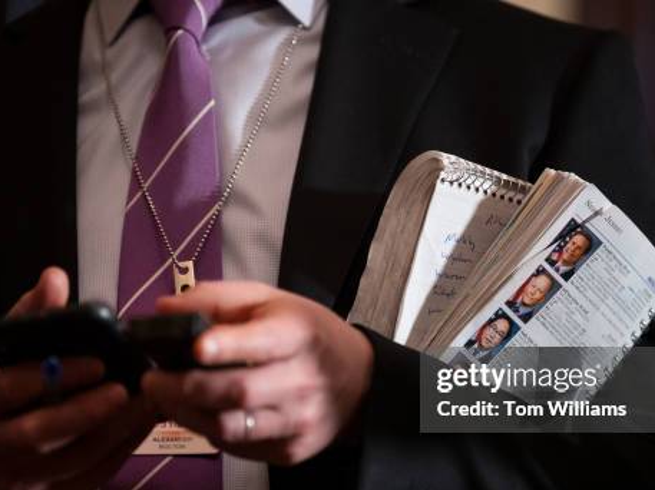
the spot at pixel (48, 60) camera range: 1129 mm
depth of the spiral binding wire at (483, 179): 928 mm
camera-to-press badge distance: 941 mm
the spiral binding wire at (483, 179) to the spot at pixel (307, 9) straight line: 243 mm
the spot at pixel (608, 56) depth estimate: 1068 mm
